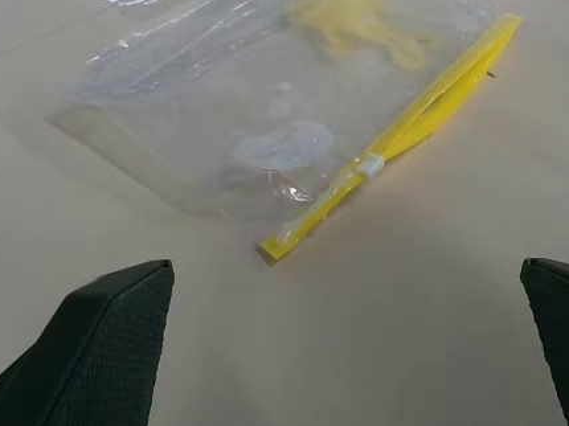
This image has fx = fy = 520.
### Judging from the image, how far is pixel [142, 372] from pixel [90, 85]?
[A] 3.9 inches
[B] 16.6 inches
[C] 8.1 inches
[C] 8.1 inches

### What's the distance from my viewpoint to pixel [491, 94]?
[A] 31.5 inches
[B] 17.9 inches
[C] 5.8 inches
[D] 10.2 inches
[D] 10.2 inches

### Pixel [269, 29] is further than pixel [257, 151] by how much?
[A] 4.6 inches
[B] 2.5 inches
[C] 1.4 inches
[D] 0.8 inches
[B] 2.5 inches

### what depth is pixel [385, 191] at
[A] 1.0 inches
[B] 2.1 inches
[C] 4.2 inches
[D] 8.3 inches
[D] 8.3 inches

### How far is pixel [385, 191] away from pixel [428, 139]?
[A] 7.6 inches
[B] 3.5 inches
[C] 16.4 inches
[D] 1.6 inches
[D] 1.6 inches

### Estimate, in the real 3D scene, the distance from pixel [269, 29] to pixel [491, 94].
[A] 4.8 inches
[B] 2.2 inches
[A] 4.8 inches

